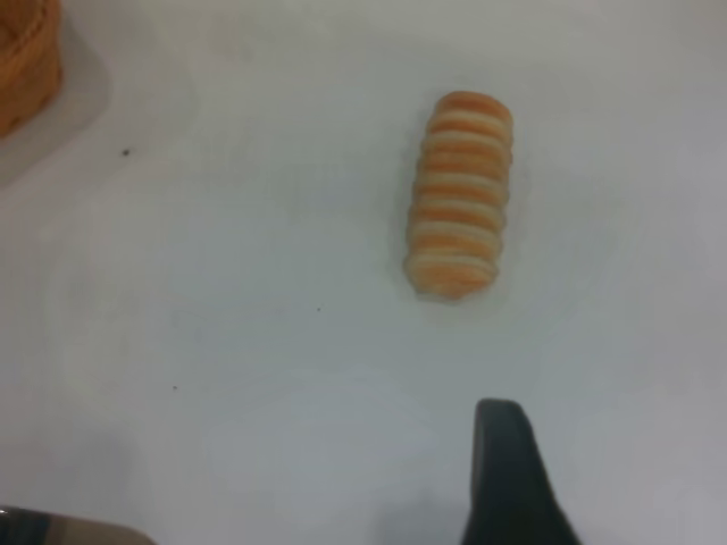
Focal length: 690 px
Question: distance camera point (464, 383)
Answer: About 44.2 centimetres.

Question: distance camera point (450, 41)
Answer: About 52.1 centimetres.

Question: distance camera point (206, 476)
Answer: About 42.0 centimetres.

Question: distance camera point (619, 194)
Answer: About 48.6 centimetres.

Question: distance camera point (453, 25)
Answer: About 52.5 centimetres.

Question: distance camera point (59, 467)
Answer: About 42.0 centimetres.

